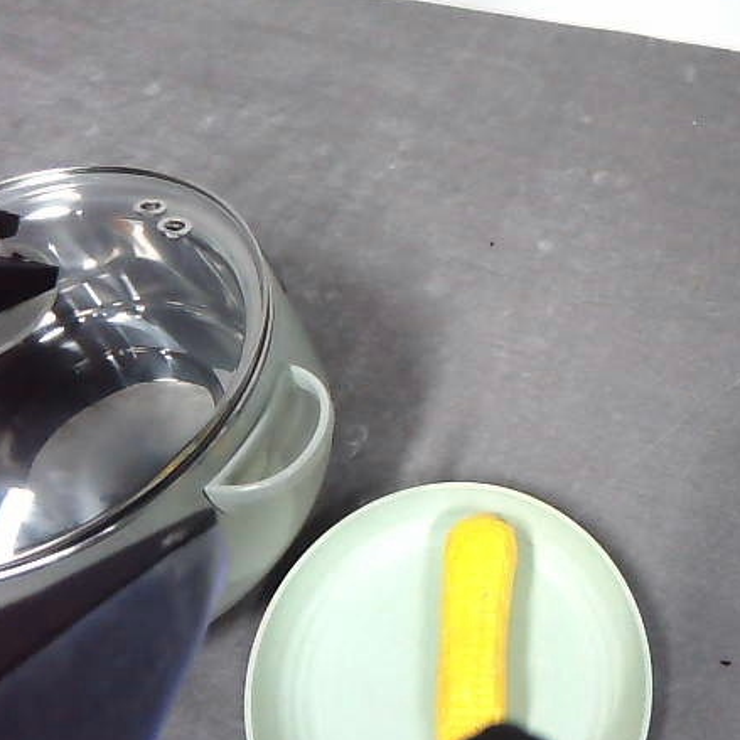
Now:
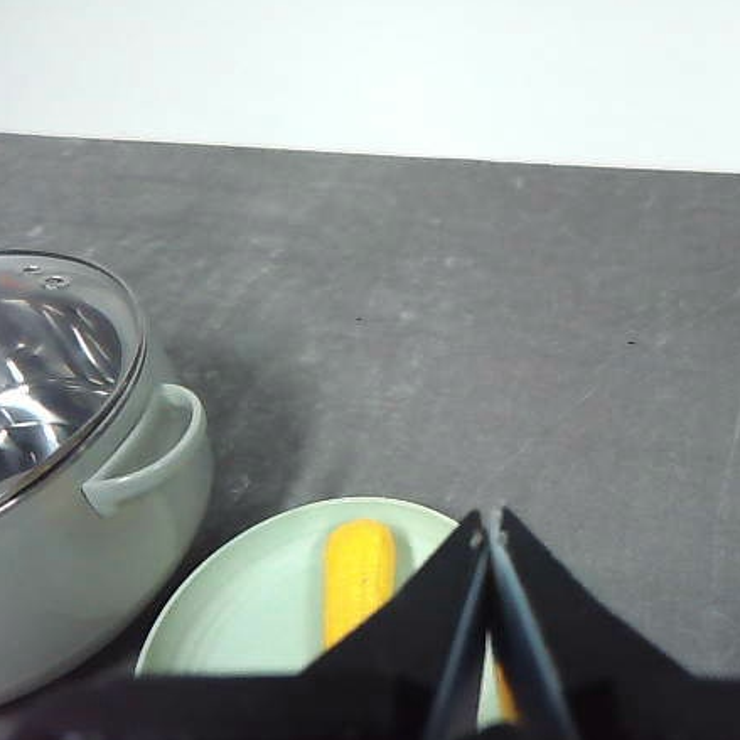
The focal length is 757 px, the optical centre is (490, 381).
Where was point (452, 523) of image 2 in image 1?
[578, 529]
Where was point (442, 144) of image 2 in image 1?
[603, 12]
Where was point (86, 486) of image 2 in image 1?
[210, 488]
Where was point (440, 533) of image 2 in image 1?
[565, 536]
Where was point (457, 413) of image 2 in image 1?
[593, 381]
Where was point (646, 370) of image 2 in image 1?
out of view
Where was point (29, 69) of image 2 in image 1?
out of view
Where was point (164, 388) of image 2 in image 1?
[290, 371]
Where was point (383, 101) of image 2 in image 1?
out of view
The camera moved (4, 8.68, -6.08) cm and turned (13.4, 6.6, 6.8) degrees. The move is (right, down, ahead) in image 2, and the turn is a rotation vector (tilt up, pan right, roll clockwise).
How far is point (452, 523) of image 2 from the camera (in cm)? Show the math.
In image 1: (578, 529)
Lens distortion: small
Corrected for the turn = (578, 529) rotated by (-13.4, -6.6, -6.8) degrees = (523, 716)
Parallax in y = 716 - 523 = 193 px
Pixels from centre = 716 - 381 = 335 px
Depth = (focal length * move down - pixels from centre * move ahead) / parallax = (757 * 8.68 - 335 * (-6.08)) / 193 = (6570.76 - (-2036.8)) / 193 = 8607.56 / 193 = 44.6 cm
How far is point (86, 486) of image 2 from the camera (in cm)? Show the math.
In image 1: (210, 488)
Lens distortion: small
Corrected for the turn = (210, 488) rotated by (-13.4, -6.6, -6.8) degrees = (109, 733)
Parallax in y = 733 - 486 = 247 px
Pixels from centre = 733 - 381 = 352 px
Depth = (focal length * move down - pixels from centre * move ahead) / parallax = (757 * 8.68 - 352 * (-6.08)) / 247 = (6570.76 - (-2140.16)) / 247 = 8710.92 / 247 = 35.3 cm
